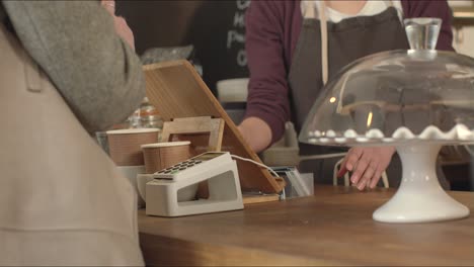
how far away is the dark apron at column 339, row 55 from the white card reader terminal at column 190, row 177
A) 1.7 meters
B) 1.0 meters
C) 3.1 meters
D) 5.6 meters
B)

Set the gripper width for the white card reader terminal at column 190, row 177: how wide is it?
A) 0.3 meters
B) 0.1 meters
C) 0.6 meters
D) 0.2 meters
B)

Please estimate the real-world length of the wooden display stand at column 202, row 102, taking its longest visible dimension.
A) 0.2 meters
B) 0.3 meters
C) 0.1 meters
B)

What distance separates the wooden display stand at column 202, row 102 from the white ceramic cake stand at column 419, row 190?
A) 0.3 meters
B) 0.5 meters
B)

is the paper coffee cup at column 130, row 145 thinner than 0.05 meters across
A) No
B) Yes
A)

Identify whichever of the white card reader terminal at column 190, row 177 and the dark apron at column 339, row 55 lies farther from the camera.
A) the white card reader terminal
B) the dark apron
B)

